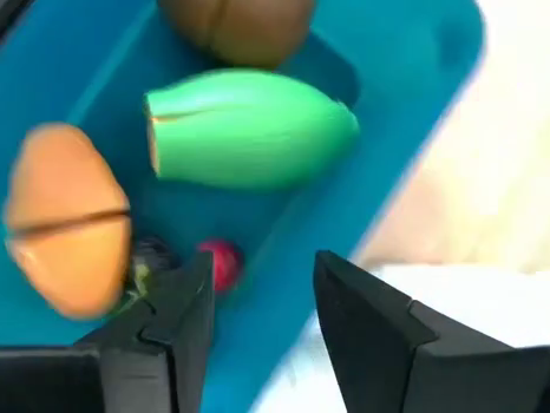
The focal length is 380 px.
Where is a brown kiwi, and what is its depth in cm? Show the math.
Pixel: (234, 17)
Edge pixels: (177, 28), (308, 28)
Size in pixels = 308 - 177 = 131 px
Real size ≈ 5.2 cm
Distance = focal length · real size / size in pixels = 380 · 5.2 / 131 = 15.1 cm
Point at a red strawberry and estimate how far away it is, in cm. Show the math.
Pixel: (224, 262)
Edge pixels: (216, 238), (232, 284)
Size in pixels = √((232 - 216)² + (284 - 238)²) = 49 px
Real size ≈ 2.3 cm
Distance = focal length · real size / size in pixels = 380 · 2.3 / 49 = 17.8 cm
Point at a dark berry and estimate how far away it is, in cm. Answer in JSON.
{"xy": [145, 260], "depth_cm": 16.2}
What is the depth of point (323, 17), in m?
0.174
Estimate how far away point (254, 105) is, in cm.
14.4
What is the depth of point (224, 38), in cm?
14.6
